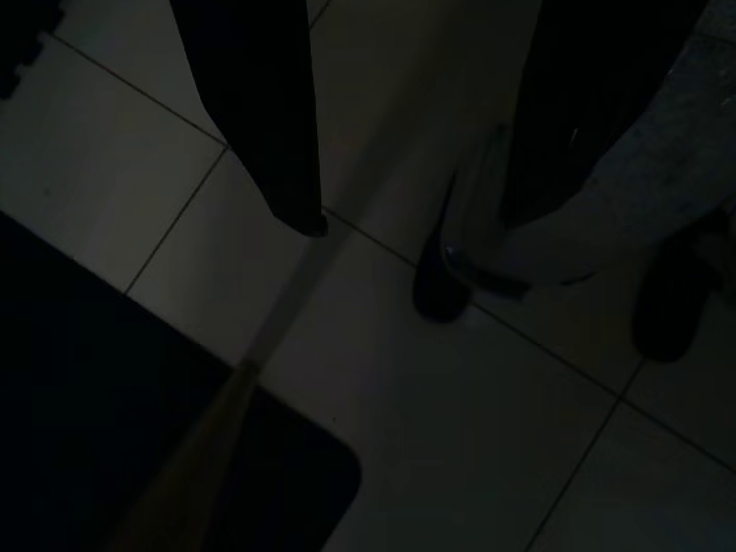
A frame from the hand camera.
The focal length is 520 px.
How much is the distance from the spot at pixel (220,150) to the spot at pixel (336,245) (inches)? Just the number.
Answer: 8.0
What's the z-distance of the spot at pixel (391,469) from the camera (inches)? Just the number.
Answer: 24.4
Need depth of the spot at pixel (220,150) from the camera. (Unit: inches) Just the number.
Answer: 27.2
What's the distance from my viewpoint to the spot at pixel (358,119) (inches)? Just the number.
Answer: 26.6
